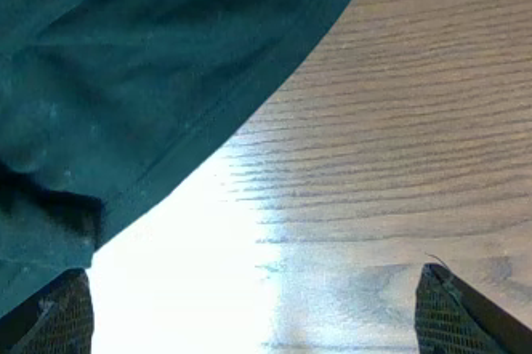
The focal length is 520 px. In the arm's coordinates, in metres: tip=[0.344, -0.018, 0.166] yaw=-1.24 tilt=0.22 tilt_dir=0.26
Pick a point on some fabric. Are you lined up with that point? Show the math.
Fabric: pixel (32, 16)
Spot straight below the gripper: (246, 113)
Gap right in the picture ~ -0.105 m
Gap up in the picture ~ 0.048 m
Picture right, in the arm's axes = (cos(yaw), sin(yaw)) = (cos(-1.24), sin(-1.24)) = (0.325, -0.946)
Picture up, in the arm's axes = (-sin(yaw), cos(yaw)) = (0.946, 0.325)
Move = gap right * picture right + gap up * picture up = -0.105 * (0.325, -0.946) + 0.048 * (0.946, 0.325) = (0.011, 0.115) m
Target = tip + move = (0.344, -0.018) + (0.011, 0.115) = (0.355, 0.097) m
Distance to move = sqrt(0.011**2 + 0.115**2) = 0.116 m
Lined up (within 0.02 m)? 0.116 >= 0.02, so no
